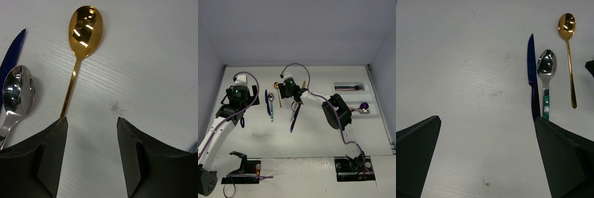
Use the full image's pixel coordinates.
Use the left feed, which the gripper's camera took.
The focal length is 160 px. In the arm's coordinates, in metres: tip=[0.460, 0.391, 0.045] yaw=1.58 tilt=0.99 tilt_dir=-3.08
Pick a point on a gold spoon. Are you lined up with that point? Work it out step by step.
Gold spoon: at (85, 31)
Spot straight below the gripper: (94, 120)
Gap right in the image ≈ -0.006 m
Gap up in the image ≈ 0.095 m
Image right, in the arm's axes = (cos(yaw), sin(yaw)) = (cos(1.58), sin(1.58)) = (-0.009, 1.000)
Image up, in the arm's axes = (-sin(yaw), cos(yaw)) = (-1.000, -0.009)
Move = gap right · image right + gap up · image up = -0.006 · (-0.009, 1.000) + 0.095 · (-1.000, -0.009) = (-0.095, -0.007) m
Target = tip + move = (0.460, 0.391) + (-0.095, -0.007) = (0.365, 0.384) m
Distance to move = √((-0.095)² + (-0.007)²) = 0.095 m
Lined up (within 0.02 m)? 0.095 ≥ 0.02, so no
